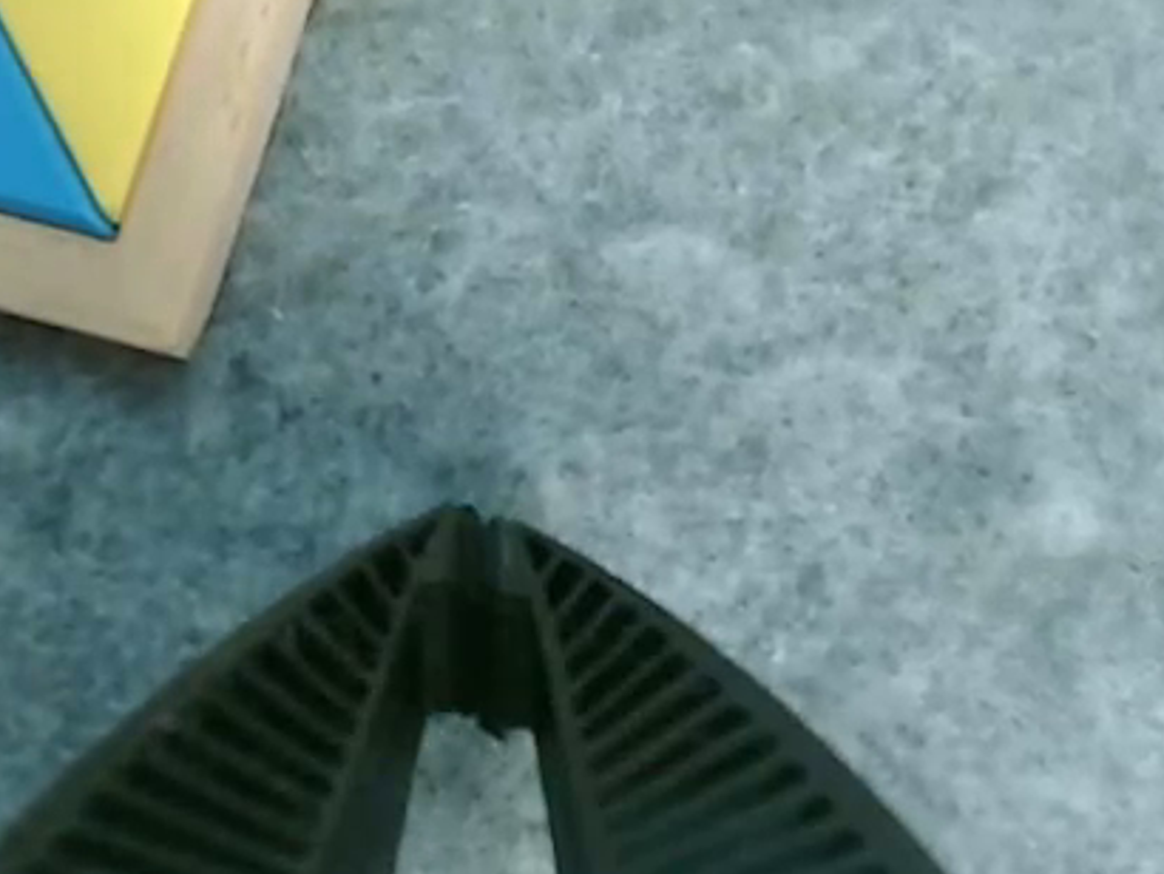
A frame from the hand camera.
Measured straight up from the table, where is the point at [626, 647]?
2.7 centimetres
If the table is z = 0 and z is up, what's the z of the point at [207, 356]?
0.0 centimetres
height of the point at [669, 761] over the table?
3.8 centimetres
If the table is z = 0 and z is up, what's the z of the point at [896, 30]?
0.0 centimetres
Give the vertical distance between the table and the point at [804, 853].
4.6 centimetres
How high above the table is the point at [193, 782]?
4.3 centimetres
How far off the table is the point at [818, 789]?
4.2 centimetres
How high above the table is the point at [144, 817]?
4.4 centimetres
